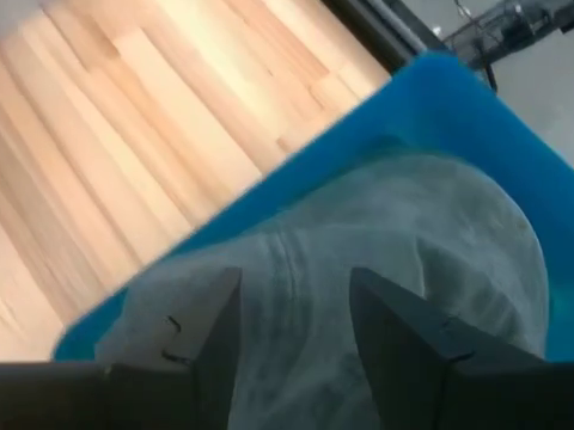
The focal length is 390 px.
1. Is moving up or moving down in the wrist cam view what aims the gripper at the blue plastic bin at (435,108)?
up
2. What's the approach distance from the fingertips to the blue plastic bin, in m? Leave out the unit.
0.154
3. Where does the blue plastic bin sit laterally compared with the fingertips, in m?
right by 0.096
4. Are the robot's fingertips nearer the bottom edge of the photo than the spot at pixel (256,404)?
no
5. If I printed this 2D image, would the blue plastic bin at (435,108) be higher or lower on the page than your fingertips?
higher
